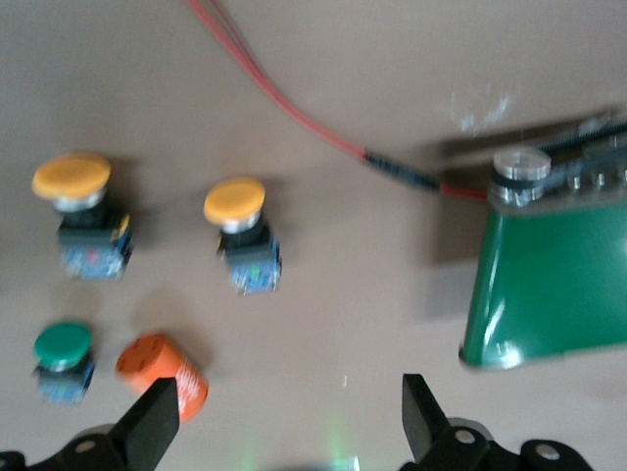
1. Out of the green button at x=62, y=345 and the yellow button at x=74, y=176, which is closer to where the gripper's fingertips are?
The yellow button
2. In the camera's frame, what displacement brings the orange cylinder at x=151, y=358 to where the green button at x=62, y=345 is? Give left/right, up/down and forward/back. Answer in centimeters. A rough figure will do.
7 cm left / 1 cm up / 1 cm back
